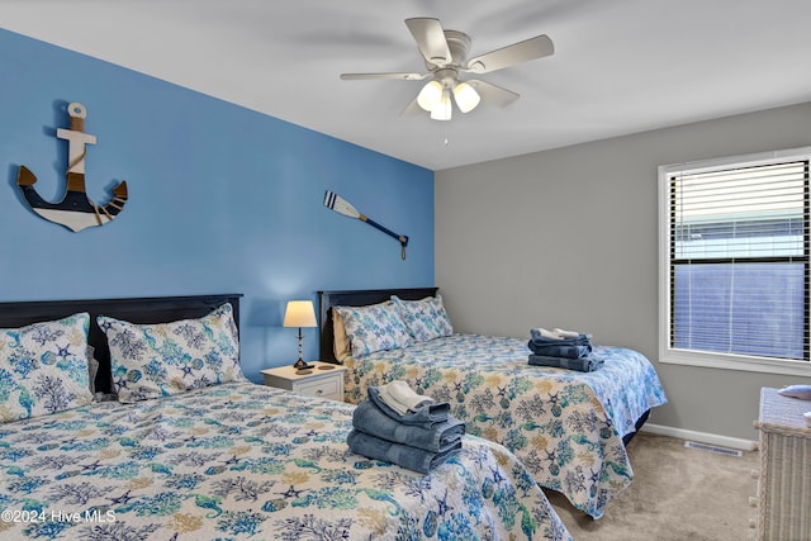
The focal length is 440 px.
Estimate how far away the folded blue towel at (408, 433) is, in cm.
150.5
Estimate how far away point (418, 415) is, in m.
1.511
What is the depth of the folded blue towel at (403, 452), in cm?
147.8
